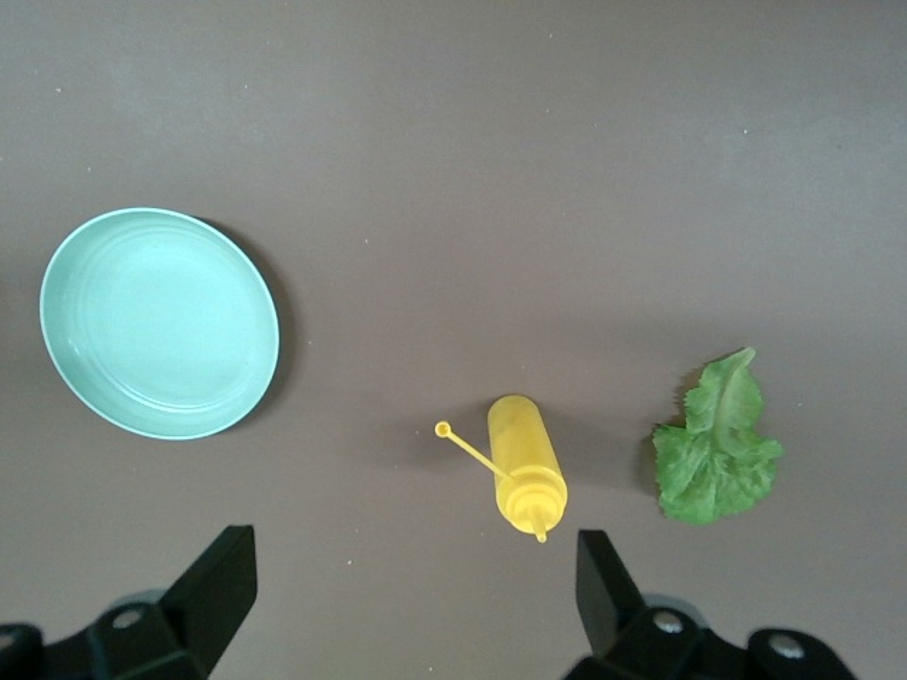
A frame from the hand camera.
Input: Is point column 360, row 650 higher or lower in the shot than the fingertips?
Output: lower
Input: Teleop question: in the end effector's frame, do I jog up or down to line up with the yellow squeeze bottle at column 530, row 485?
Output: down
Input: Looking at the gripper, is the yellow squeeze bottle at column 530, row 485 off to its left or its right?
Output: right
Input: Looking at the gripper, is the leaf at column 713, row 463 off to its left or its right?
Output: right
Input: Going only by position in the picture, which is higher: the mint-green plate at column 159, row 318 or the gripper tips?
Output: the mint-green plate at column 159, row 318
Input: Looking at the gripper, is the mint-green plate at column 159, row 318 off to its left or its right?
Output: left
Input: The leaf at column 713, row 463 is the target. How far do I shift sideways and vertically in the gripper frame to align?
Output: right: 248 mm / down: 90 mm
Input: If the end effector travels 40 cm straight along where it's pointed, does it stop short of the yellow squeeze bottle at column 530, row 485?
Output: no
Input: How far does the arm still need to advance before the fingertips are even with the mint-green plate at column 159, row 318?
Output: approx. 320 mm
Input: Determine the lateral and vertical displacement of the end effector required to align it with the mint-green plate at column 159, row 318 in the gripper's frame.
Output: left: 245 mm / up: 44 mm
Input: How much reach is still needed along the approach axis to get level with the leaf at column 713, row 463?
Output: approx. 324 mm
